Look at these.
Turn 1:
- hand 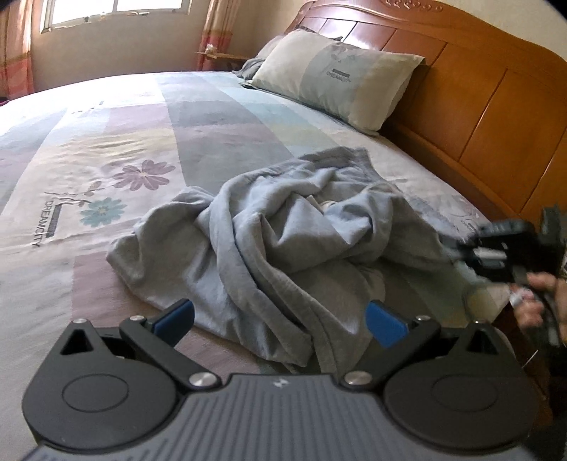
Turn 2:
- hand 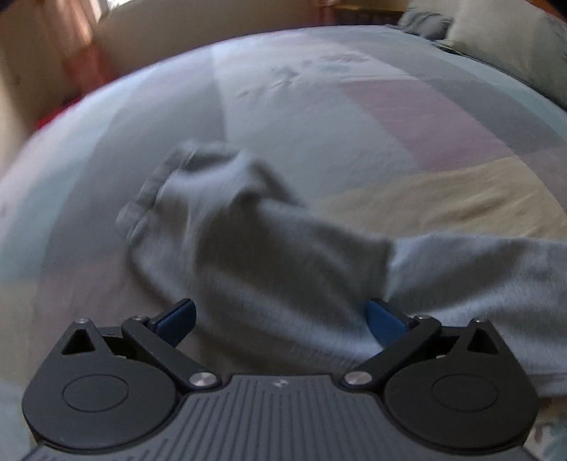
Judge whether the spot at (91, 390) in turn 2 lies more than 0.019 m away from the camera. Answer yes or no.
yes
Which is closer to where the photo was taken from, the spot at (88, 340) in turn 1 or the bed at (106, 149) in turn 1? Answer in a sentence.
Out of the spot at (88, 340) in turn 1 and the bed at (106, 149) in turn 1, closest to the camera is the spot at (88, 340) in turn 1.
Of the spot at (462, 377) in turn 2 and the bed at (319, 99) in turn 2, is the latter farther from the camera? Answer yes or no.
yes
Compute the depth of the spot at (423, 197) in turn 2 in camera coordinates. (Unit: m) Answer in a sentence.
In camera coordinates, the spot at (423, 197) in turn 2 has a depth of 0.187 m.
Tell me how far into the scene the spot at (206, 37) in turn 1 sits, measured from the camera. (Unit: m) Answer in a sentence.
The camera sees the spot at (206, 37) in turn 1 at a depth of 1.662 m.
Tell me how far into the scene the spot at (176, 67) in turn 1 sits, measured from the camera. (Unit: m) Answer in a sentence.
The photo places the spot at (176, 67) in turn 1 at a depth of 1.814 m.
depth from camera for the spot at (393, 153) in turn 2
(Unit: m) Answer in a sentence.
Looking through the camera, the spot at (393, 153) in turn 2 is about 0.222 m away.
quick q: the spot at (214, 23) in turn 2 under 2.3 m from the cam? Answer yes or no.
yes
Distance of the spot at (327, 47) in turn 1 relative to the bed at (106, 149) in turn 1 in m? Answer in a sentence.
The distance of the bed at (106, 149) in turn 1 from the spot at (327, 47) in turn 1 is about 0.846 m.
